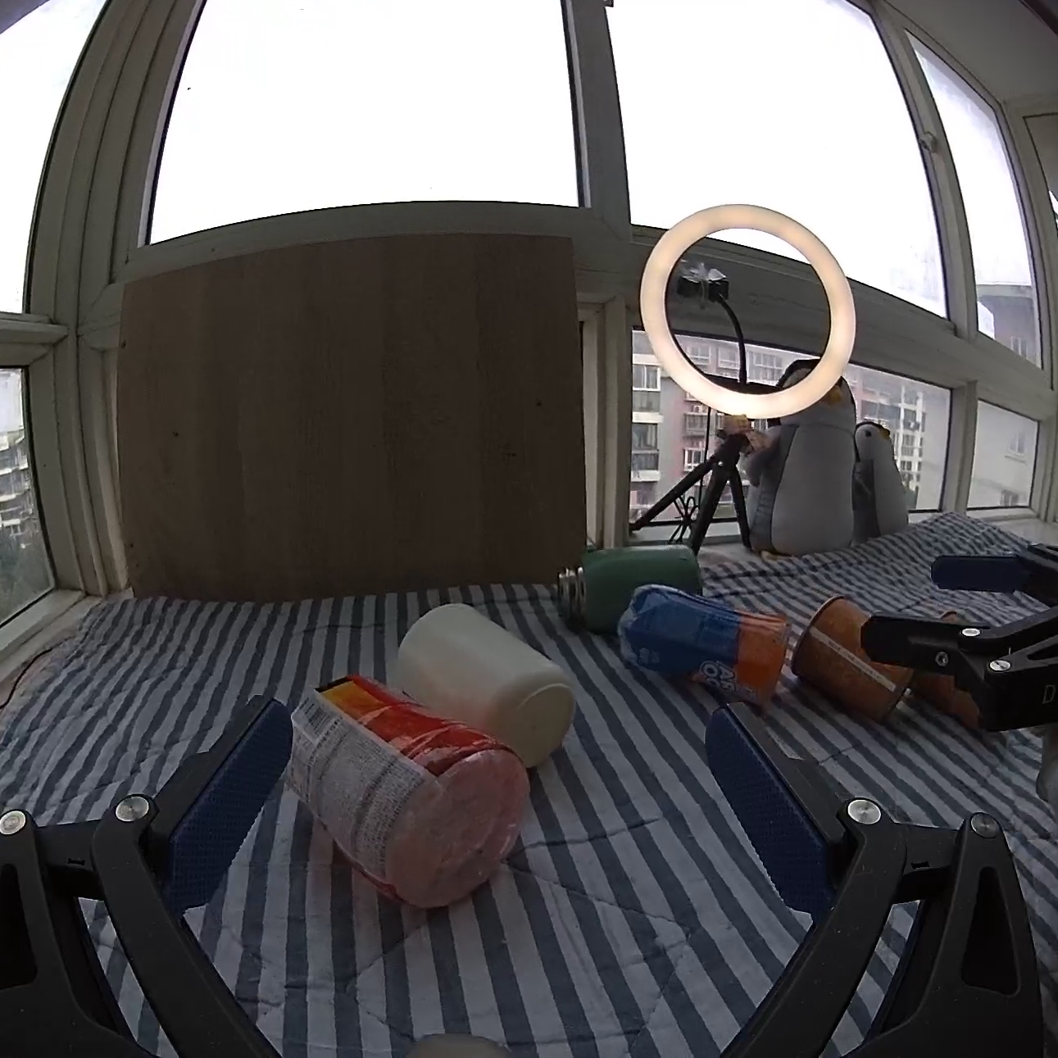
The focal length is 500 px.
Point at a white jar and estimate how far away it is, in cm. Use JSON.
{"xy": [490, 682], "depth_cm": 26.2}
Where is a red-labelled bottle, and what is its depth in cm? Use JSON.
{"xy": [408, 788], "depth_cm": 16.6}
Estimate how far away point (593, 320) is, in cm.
58.8
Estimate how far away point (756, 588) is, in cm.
51.1
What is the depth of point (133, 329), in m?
0.445
